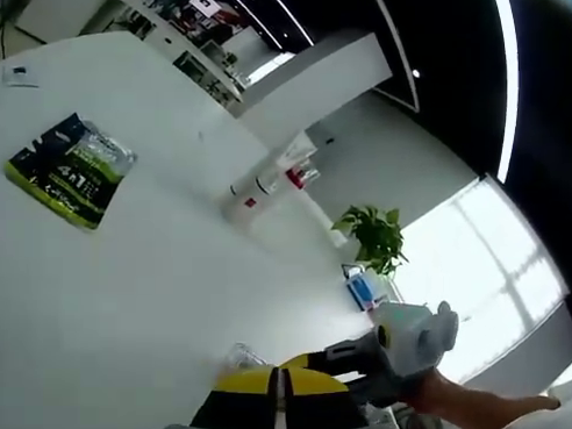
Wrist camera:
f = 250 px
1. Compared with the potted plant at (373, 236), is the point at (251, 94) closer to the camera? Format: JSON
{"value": false}
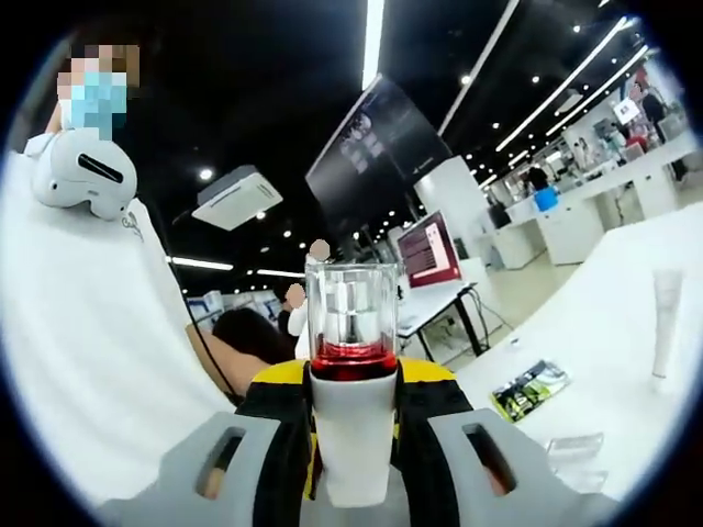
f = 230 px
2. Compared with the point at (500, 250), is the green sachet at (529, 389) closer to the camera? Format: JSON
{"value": true}
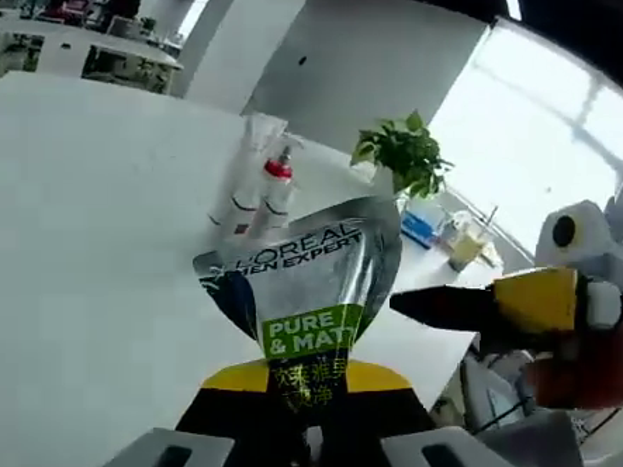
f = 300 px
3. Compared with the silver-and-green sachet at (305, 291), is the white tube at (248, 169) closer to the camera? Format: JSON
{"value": false}
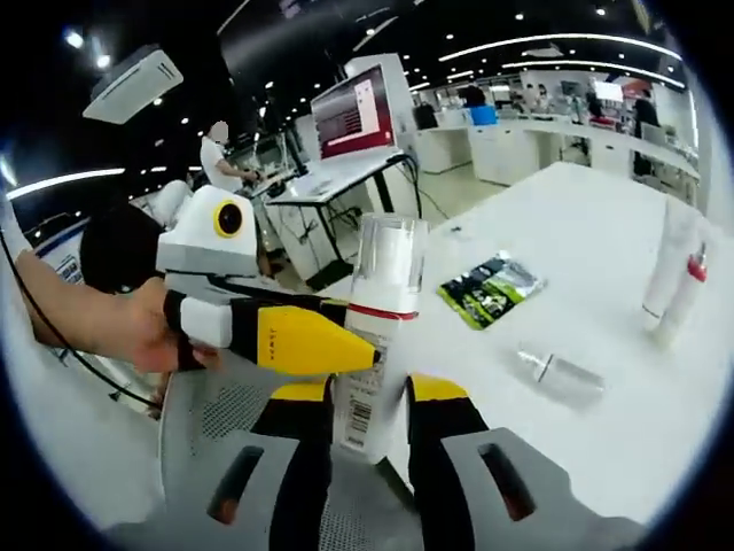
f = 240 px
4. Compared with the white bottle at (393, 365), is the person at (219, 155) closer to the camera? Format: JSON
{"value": false}
